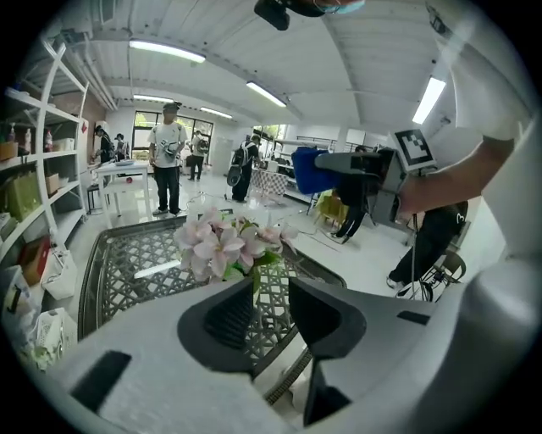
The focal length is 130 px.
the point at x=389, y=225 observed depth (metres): 0.16
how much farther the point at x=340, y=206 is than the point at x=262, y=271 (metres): 1.86
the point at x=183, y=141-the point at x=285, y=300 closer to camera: point at x=285, y=300
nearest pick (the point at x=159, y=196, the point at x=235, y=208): point at x=159, y=196
